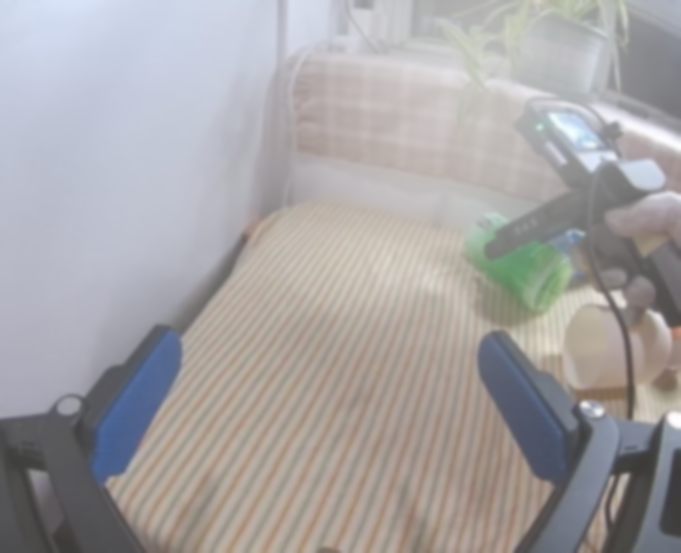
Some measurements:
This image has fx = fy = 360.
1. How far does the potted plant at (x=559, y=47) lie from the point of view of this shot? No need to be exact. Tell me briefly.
The potted plant at (x=559, y=47) sits about 14 inches away.
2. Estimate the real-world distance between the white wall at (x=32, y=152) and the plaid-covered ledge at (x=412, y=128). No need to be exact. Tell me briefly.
approx 16 inches
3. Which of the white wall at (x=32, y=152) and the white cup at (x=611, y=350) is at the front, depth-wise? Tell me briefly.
The white wall is the nearer one.
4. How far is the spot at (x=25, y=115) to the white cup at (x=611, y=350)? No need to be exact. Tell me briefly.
Around 17 inches.
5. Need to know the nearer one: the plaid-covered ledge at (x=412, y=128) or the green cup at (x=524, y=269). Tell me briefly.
Should be the green cup.
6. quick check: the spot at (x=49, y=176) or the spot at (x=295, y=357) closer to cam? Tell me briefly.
The spot at (x=49, y=176) is in front.
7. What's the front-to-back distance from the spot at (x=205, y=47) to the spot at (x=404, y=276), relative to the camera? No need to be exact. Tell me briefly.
Roughly 4 inches.
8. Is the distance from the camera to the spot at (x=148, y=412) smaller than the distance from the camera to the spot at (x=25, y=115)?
yes
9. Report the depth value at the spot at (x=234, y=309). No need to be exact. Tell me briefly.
Roughly 13 inches from the viewpoint.
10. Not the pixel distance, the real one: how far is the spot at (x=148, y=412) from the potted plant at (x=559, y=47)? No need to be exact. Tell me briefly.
The distance is about 23 inches.
